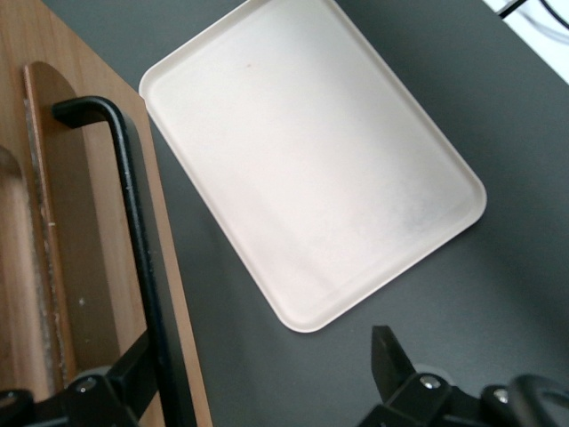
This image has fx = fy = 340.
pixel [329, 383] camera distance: 38.0 cm
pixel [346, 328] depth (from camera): 38.5 cm
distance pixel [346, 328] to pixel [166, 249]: 24.9 cm
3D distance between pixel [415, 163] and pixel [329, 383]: 27.0 cm
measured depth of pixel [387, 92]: 41.4 cm
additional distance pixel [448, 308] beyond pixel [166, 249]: 16.7 cm
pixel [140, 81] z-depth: 44.6 cm
